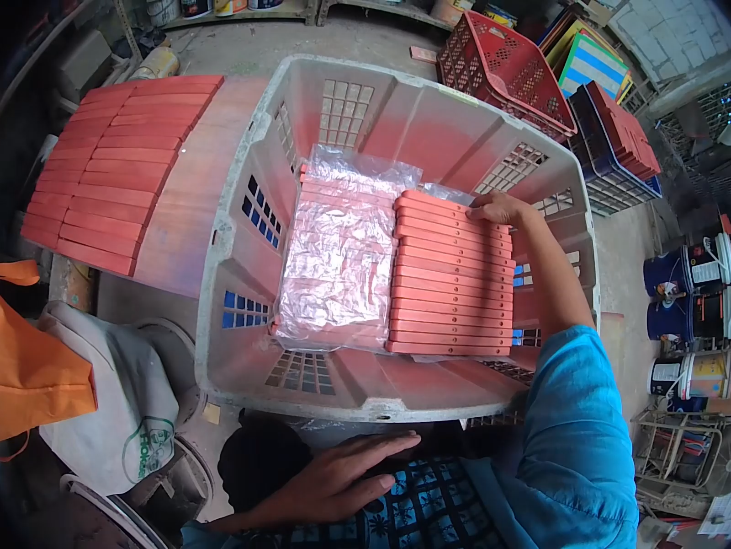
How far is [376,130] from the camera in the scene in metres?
0.382

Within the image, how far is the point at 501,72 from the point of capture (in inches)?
39.21

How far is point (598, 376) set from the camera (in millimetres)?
182

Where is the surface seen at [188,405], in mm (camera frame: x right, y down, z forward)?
(-469, 335, 566)

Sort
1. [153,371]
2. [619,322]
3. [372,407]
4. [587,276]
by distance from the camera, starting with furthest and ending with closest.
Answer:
1. [619,322]
2. [153,371]
3. [587,276]
4. [372,407]

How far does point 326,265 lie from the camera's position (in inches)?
16.67

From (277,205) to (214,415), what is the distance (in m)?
0.593

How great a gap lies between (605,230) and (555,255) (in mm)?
1279

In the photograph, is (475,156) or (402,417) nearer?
(402,417)

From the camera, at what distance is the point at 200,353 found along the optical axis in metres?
0.197

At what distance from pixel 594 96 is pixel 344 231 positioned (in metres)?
1.085

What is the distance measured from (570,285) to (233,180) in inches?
15.05

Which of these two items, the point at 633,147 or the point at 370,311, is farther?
the point at 633,147

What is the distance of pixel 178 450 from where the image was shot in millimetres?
519

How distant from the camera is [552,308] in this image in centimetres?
27.1

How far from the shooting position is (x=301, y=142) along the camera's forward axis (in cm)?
42.1

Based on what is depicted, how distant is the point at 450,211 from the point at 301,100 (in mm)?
304

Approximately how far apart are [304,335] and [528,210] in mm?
375

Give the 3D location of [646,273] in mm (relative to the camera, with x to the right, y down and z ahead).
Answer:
(1815, -19, 1126)

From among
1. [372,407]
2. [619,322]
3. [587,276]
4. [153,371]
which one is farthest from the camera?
[619,322]

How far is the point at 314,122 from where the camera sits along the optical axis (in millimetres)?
377

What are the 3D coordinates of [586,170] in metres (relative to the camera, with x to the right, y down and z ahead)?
(0.836, -0.410, 0.772)

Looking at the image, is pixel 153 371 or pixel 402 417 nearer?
pixel 402 417
